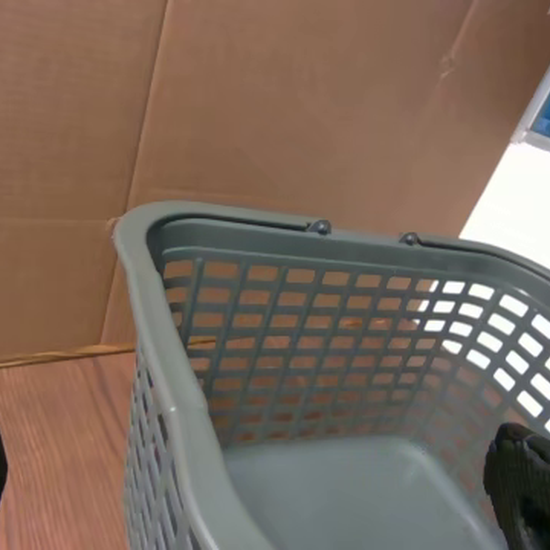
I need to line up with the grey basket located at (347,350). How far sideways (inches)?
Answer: Maybe 3.9 in right.
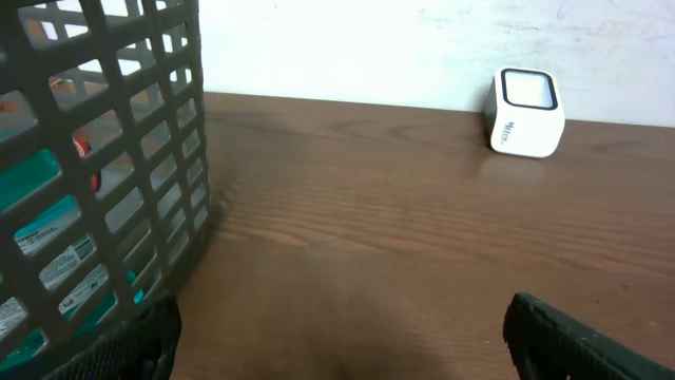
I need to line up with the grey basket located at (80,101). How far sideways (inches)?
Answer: Maybe 4.3 in left.
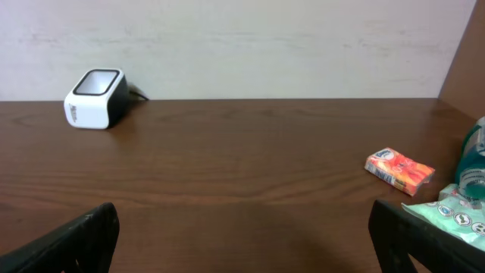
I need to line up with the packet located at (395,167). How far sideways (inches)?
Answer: Maybe 8.7 in right.
